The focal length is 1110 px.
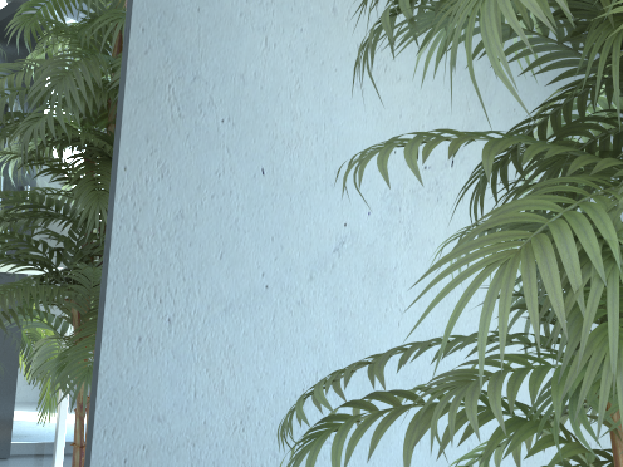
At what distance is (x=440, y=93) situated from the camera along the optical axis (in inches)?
94.6

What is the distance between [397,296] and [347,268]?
0.14 meters

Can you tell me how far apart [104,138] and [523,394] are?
1.11 m

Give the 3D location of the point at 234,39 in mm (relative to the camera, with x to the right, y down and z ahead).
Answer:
(-147, -374, 2166)

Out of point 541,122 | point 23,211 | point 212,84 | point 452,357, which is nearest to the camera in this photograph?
point 541,122

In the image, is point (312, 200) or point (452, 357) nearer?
point (312, 200)

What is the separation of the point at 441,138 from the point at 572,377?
33 centimetres

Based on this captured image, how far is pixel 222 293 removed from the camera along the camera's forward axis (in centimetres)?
215

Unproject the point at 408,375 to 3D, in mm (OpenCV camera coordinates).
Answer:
(207, 303, 2361)

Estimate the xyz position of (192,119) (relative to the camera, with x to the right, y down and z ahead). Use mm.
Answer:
(-221, -214, 2124)

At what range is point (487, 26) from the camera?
936 millimetres

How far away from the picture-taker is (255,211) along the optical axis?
219cm

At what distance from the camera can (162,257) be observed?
2095mm

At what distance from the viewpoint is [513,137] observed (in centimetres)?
123

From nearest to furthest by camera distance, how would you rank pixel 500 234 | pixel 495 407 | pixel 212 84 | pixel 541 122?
1. pixel 500 234
2. pixel 495 407
3. pixel 541 122
4. pixel 212 84

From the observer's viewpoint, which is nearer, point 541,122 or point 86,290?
point 541,122

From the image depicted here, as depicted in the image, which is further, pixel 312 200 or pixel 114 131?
pixel 312 200

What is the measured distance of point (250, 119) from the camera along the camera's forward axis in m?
2.18

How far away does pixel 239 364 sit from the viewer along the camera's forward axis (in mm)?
2169

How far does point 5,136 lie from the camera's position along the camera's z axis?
6.48ft

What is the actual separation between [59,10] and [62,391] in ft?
2.20

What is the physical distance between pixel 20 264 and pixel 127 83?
0.37 m

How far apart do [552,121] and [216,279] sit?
884 mm
